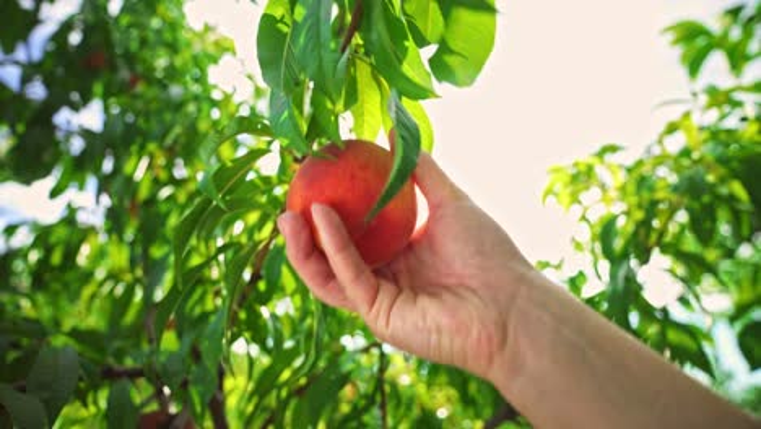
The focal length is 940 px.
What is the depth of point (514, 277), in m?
0.589
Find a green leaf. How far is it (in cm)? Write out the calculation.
Position in the image: (399, 153)
Edge pixels: (374, 216), (397, 95)
Apparent span = sqrt((397 - 374)^2 + (216 - 95)^2) = 123 px
Real span: about 6.1 cm
Distance = focal length * real span / apparent span = 940 * 6.1 / 123 = 46.6 cm
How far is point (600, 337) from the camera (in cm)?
56.9
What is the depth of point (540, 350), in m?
0.562
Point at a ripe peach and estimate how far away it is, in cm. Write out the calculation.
Position in the image: (356, 197)
Edge pixels: (309, 156), (408, 241)
Apparent span = sqrt((408 - 309)^2 + (241 - 156)^2) = 130 px
Real span: about 7.7 cm
Distance = focal length * real span / apparent span = 940 * 7.7 / 130 = 55.7 cm
